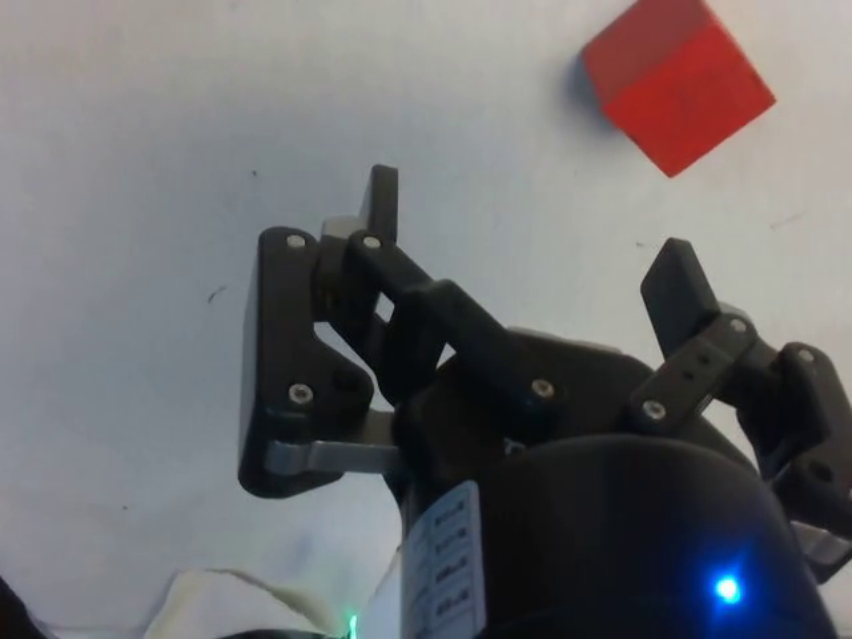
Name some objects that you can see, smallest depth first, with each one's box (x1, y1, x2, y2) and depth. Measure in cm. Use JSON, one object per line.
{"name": "red cube", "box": [582, 0, 775, 177], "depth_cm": 30.3}
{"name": "white cloth", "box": [0, 473, 399, 639], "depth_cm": 61.9}

